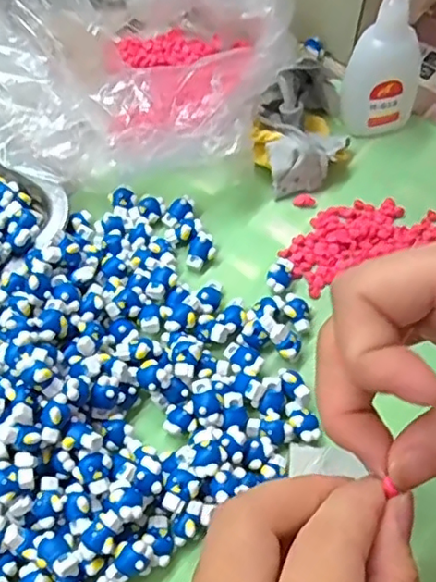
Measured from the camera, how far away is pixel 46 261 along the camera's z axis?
0.302 metres

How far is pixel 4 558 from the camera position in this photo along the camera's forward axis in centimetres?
24.6

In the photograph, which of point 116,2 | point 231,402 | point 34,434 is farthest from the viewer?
point 116,2

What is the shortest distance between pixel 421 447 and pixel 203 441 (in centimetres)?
11.9

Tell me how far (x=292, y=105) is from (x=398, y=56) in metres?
0.064

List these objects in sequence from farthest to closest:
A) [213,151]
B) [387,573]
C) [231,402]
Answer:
[213,151]
[231,402]
[387,573]

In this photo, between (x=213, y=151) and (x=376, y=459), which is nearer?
(x=376, y=459)

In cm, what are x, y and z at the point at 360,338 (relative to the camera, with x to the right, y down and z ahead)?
(3.9, 1.3, 16.0)

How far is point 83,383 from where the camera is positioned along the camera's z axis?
0.267 m

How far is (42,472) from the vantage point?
25.5cm

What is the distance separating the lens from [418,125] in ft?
1.269

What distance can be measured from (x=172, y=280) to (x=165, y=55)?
17.9 centimetres

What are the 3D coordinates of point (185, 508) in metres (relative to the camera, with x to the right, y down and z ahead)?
(-0.015, 0.097, 0.251)

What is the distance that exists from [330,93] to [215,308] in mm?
166

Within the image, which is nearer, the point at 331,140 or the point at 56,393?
the point at 56,393

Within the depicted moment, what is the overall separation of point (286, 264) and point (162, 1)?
8.46 inches

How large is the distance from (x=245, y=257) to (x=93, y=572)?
187 mm

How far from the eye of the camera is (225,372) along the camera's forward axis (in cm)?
29.5

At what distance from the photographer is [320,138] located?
375 millimetres

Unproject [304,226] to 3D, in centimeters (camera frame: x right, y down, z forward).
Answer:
(5.1, -3.7, 35.0)

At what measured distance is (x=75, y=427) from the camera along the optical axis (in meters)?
0.262

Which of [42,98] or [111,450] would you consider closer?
[111,450]

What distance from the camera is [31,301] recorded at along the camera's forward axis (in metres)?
0.294
